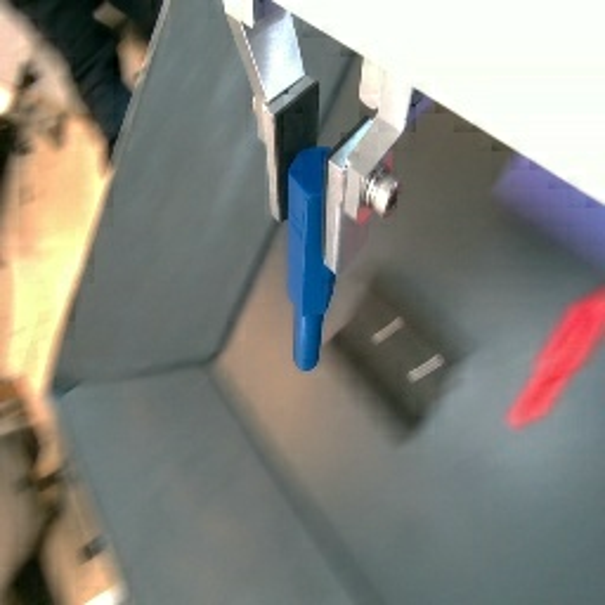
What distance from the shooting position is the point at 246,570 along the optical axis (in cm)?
42.4

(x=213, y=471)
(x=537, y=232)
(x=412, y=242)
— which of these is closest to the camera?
(x=537, y=232)

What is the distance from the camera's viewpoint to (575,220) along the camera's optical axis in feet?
0.948

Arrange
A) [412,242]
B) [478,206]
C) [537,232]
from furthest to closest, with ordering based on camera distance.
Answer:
[412,242]
[478,206]
[537,232]

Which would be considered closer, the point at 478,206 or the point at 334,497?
the point at 478,206

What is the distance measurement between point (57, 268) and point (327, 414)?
239.2 centimetres

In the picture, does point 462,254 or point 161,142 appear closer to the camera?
point 462,254

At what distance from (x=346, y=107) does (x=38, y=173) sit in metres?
2.487

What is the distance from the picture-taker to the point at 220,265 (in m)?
0.513

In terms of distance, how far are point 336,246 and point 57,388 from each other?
546mm

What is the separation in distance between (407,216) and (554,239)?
0.139 m

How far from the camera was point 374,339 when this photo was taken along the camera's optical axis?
42.0 centimetres

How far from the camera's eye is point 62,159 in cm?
223.6

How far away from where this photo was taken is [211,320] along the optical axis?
0.535 metres

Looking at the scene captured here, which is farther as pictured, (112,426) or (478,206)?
(112,426)

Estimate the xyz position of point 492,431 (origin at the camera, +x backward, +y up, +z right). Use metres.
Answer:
(-0.358, -0.095, 0.192)

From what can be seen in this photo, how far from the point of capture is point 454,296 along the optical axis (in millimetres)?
383

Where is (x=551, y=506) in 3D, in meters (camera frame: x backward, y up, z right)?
(-0.330, -0.139, 0.231)

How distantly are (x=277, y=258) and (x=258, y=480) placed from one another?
22.1 centimetres

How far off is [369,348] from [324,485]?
0.141 m

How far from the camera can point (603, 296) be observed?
304mm

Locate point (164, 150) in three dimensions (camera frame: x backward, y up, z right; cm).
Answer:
(-46.3, 14.4, -16.6)

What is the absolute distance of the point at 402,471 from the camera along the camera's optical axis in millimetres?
402
